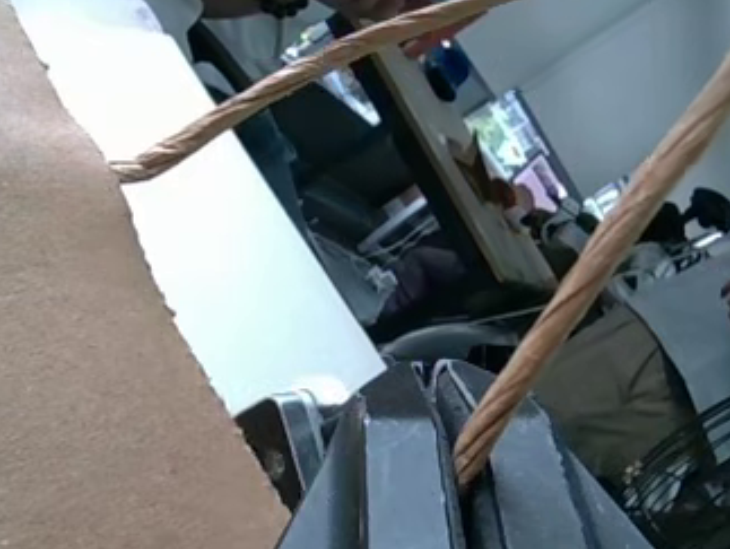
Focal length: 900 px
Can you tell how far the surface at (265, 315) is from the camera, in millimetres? Roughly 537 mm.
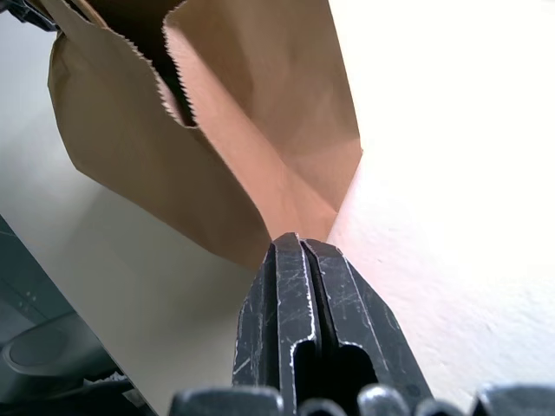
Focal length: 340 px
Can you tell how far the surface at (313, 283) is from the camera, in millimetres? Roughly 71 mm.
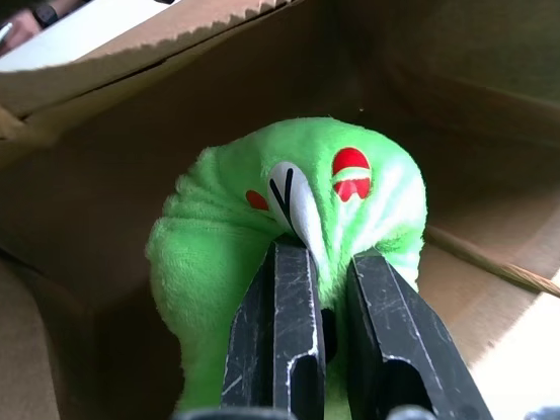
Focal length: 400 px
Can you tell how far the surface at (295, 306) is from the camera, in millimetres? Roughly 67 mm.
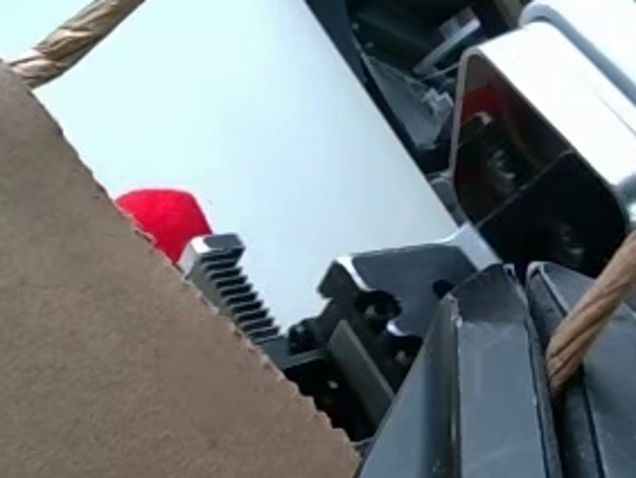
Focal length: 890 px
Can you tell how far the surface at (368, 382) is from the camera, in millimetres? Roughly 154 mm.
